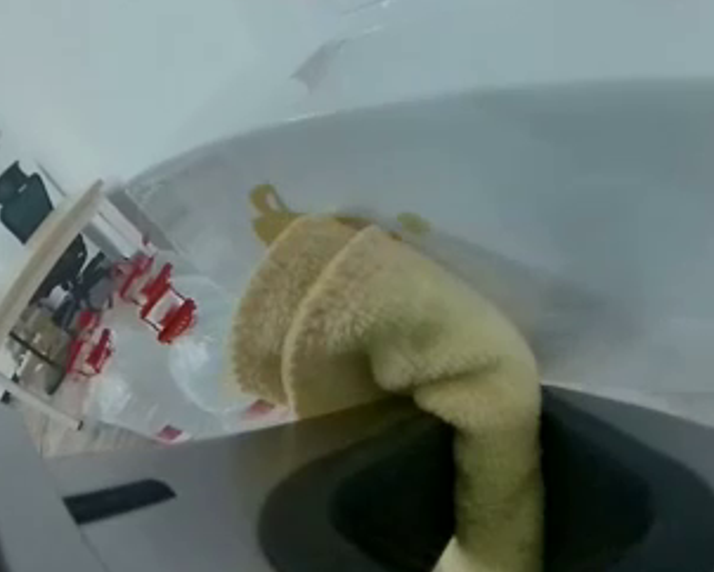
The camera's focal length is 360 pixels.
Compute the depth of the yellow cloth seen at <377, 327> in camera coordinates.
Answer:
3.6 inches
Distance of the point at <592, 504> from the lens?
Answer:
2.6 inches
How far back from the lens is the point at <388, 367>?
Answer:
3.8 inches
